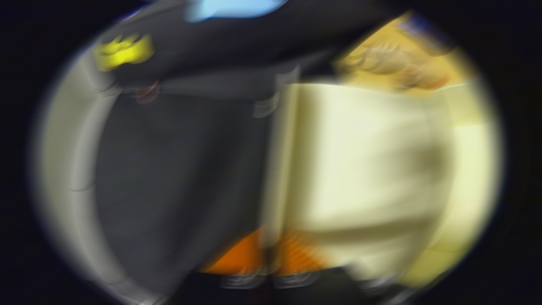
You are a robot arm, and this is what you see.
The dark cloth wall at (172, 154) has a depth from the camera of 26 inches.
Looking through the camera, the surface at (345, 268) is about 2 inches away.
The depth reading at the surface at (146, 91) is 26 inches.
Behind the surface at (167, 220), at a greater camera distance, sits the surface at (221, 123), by 8 inches.
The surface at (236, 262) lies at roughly 3 inches from the camera.
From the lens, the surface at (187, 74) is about 26 inches away.
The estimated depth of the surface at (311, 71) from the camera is 27 inches.
